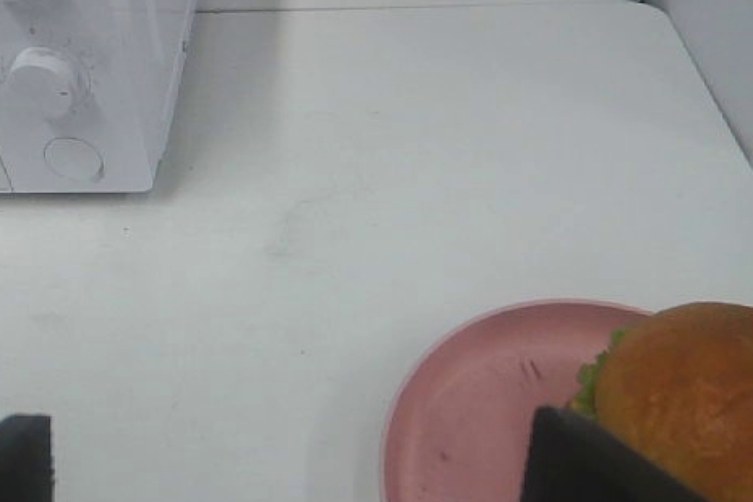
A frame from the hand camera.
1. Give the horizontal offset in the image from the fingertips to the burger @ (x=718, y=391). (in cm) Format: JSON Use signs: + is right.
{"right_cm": 16.7}
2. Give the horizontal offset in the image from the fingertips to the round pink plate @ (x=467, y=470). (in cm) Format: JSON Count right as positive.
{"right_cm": 9.2}
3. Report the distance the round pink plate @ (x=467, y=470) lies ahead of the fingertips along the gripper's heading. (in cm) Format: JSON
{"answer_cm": 23.1}
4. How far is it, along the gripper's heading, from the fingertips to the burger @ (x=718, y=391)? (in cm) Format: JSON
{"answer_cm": 16.8}
